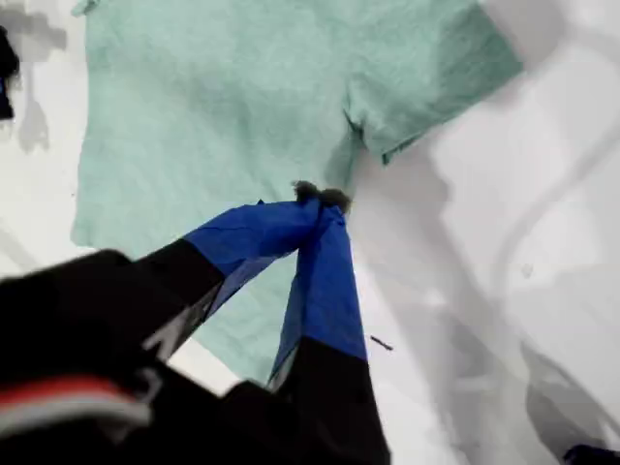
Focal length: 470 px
Not the pixel distance, the real one: how far is the point at (509, 91) from the point at (327, 155)?
0.106m.
Please determine how far apart the point at (470, 350) and the point at (395, 161) are.
0.122m.
Find the depth of the point at (319, 38).
0.285m.
Is the gap between the camera and the point at (298, 96) smaller than 0.1m? Return a boolean.
False
In this picture, how far from the camera is the point at (394, 280)?
0.301m.
I want to know how far the point at (395, 161) is from the camera.
0.287m.
Need the farther of the point at (327, 155) and the point at (509, 91) from the camera.
The point at (327, 155).
